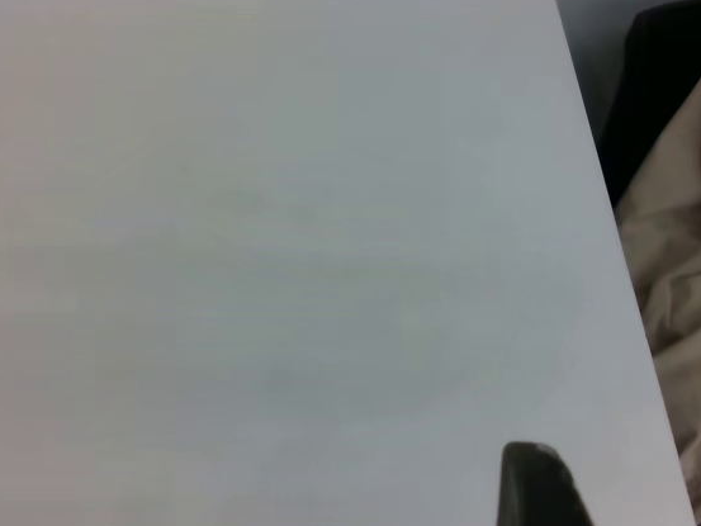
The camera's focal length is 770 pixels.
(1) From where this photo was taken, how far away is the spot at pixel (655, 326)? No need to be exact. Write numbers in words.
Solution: seventy centimetres
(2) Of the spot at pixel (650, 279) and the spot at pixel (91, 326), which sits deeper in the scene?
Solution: the spot at pixel (650, 279)
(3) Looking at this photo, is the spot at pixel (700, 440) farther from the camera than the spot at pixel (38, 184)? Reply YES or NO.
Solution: YES
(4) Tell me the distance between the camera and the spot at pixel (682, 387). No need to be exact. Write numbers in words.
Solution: sixty-five centimetres
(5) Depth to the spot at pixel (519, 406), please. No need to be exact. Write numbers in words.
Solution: forty-seven centimetres
